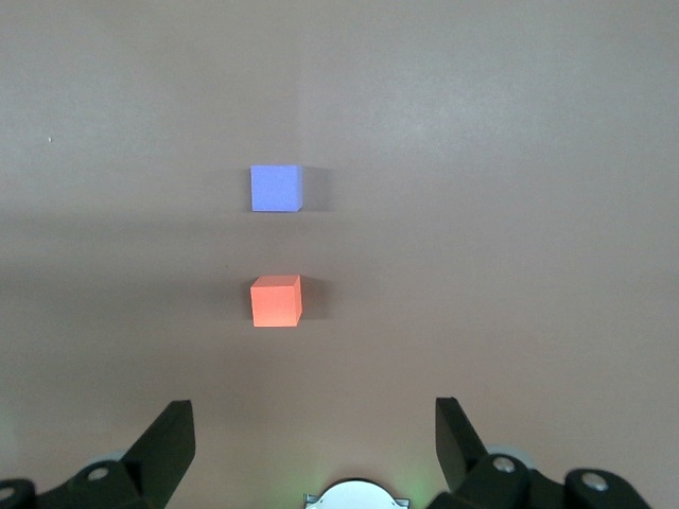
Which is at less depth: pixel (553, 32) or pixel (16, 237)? The closer one is pixel (553, 32).
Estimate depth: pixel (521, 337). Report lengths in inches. It's roughly 25 in from the lens.
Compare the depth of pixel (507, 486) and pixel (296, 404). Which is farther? It would be pixel (296, 404).
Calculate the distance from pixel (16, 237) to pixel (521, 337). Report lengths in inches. Somewhere around 32 in.
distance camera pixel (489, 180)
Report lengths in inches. 23 in from the camera.
